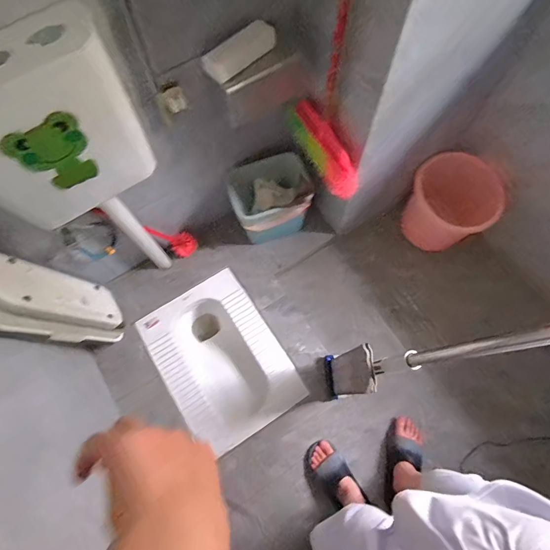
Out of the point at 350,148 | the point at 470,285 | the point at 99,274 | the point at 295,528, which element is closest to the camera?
the point at 350,148

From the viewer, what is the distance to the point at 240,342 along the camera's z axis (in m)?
1.42

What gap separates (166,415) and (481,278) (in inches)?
51.65

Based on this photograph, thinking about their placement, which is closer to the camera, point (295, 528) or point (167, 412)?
point (295, 528)

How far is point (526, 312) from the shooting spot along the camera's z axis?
139.6 centimetres

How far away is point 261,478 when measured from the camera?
1.19 meters

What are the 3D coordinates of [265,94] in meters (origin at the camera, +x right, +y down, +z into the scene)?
(-0.028, -0.516, 1.060)

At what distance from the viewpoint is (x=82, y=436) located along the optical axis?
99.6cm

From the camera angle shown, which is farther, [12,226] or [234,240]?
[234,240]

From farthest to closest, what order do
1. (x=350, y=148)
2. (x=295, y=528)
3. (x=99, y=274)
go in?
(x=99, y=274) > (x=295, y=528) > (x=350, y=148)

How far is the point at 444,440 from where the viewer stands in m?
1.25

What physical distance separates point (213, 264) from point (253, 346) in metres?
0.37

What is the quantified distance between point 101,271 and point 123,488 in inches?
48.52

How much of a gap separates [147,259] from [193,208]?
256 mm

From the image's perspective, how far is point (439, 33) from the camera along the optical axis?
3.407 feet

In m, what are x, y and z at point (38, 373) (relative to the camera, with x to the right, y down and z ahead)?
(-0.600, 0.251, 0.939)

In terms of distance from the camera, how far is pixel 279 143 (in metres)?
1.20

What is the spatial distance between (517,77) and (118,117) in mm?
1069

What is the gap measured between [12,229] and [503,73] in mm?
1454

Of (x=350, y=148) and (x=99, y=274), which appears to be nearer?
(x=350, y=148)

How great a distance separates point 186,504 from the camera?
0.20 meters

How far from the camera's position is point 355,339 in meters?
1.39

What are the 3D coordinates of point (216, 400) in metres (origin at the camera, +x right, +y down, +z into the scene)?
(-0.209, 0.445, 1.312)
